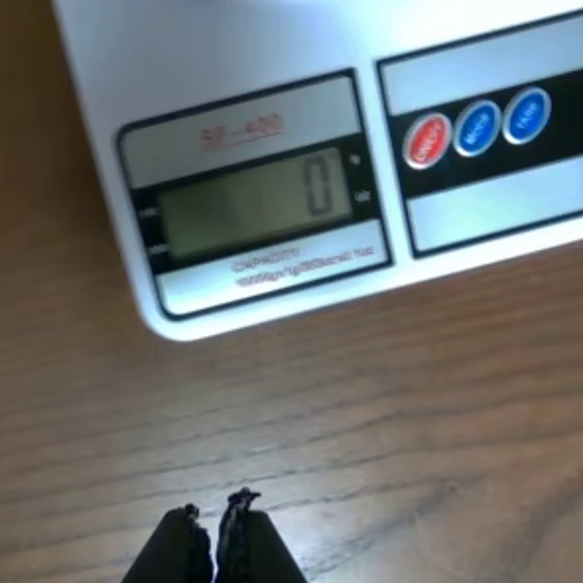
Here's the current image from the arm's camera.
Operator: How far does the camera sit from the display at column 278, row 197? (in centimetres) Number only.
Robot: 17.8
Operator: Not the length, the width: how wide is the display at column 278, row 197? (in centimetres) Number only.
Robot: 2.0
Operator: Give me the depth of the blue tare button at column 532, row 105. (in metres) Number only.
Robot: 0.177
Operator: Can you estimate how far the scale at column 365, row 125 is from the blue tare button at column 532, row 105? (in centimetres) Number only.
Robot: 4.7
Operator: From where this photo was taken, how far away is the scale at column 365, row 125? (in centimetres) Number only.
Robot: 17.5
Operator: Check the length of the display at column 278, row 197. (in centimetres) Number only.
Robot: 5.2
